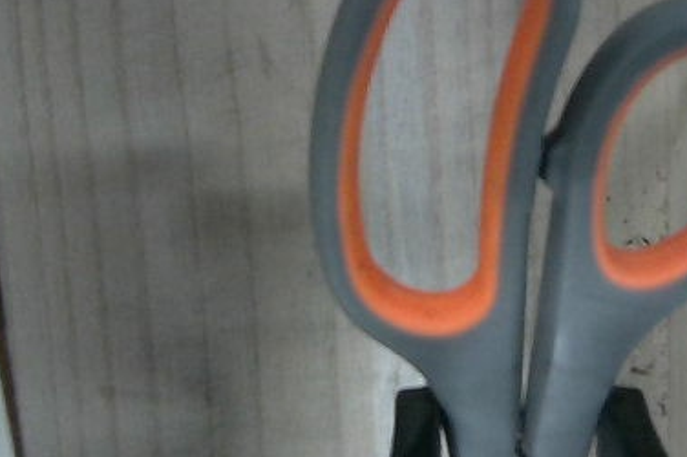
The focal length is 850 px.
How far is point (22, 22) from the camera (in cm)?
20.8
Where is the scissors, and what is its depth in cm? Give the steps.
Position in the image: (517, 446)
Edge pixels: (321, 70), (667, 311)
Apparent size = sqrt((667 - 321)**2 + (311 - 70)**2) = 422 px
Actual size ~ 7.2 cm
Distance = focal length * actual size / apparent size = 850 * 7.2 / 422 = 14.5 cm
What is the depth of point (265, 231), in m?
0.216
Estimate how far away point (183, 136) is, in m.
0.213
